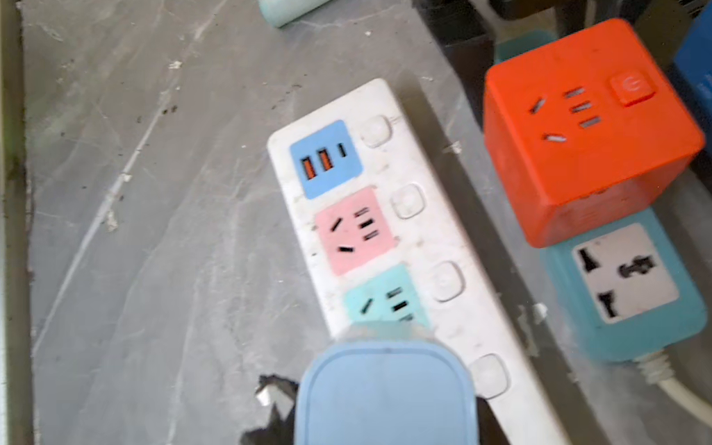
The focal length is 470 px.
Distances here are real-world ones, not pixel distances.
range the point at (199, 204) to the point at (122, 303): 70 millimeters
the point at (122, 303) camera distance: 299 millimeters
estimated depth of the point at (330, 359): 81 millimeters
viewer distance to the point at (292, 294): 273 millimeters
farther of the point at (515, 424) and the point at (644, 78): the point at (515, 424)
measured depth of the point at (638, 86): 162 millimeters
